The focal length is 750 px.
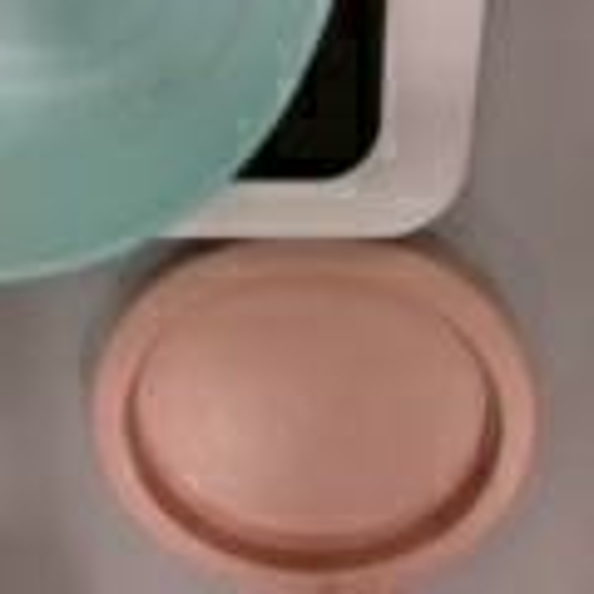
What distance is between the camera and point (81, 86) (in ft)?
0.529

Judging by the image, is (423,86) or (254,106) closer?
(254,106)

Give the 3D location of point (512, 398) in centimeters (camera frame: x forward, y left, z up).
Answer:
(21.6, -5.5, -2.2)

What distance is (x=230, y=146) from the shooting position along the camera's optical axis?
125mm

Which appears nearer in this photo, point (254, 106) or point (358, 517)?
point (254, 106)

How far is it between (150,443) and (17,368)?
4.8 cm

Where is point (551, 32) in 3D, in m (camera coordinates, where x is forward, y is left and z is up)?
(0.185, -0.056, 0.070)

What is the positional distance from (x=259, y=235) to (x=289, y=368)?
2.72 inches

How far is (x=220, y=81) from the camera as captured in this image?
0.139 meters

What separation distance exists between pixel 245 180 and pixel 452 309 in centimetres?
6.7

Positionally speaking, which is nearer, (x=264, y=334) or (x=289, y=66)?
(x=289, y=66)

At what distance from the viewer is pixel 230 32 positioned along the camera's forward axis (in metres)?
0.143

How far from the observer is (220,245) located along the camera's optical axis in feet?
0.652

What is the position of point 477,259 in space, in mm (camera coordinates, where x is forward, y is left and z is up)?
(215, -45, 17)

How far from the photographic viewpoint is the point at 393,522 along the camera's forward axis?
0.255 meters

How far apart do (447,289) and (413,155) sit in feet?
0.140

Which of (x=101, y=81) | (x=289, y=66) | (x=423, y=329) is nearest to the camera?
(x=289, y=66)

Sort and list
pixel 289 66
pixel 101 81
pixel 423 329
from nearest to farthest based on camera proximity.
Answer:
1. pixel 289 66
2. pixel 101 81
3. pixel 423 329

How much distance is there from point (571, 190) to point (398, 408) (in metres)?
0.086

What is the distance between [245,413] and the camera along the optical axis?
0.806ft

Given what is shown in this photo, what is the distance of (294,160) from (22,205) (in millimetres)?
62

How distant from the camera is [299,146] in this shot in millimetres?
176

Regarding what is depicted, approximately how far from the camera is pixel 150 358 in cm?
22.7
